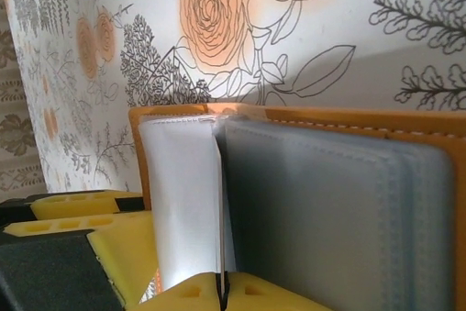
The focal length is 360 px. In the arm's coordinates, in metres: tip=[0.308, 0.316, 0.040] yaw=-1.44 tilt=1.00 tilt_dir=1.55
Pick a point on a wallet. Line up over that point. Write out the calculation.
Wallet: pixel (369, 212)
Going straight down, the gripper lands at: (254, 277)
Offset right in the image ≈ 0.031 m
Offset up in the image ≈ 0.032 m
Image right, in the arm's axes = (cos(yaw), sin(yaw)) = (cos(-1.44), sin(-1.44)) = (0.130, -0.991)
Image up, in the arm's axes = (-sin(yaw), cos(yaw)) = (0.991, 0.130)
Move = offset right × image right + offset up × image up = 0.031 × (0.130, -0.991) + 0.032 × (0.991, 0.130) = (0.036, -0.027) m
Goal = tip + move = (0.308, 0.316) + (0.036, -0.027) = (0.344, 0.289) m
Distance to move = √(0.036² + (-0.027)²) = 0.045 m
Already lined up (within 0.02 m)? 0.045 ≥ 0.02, so no
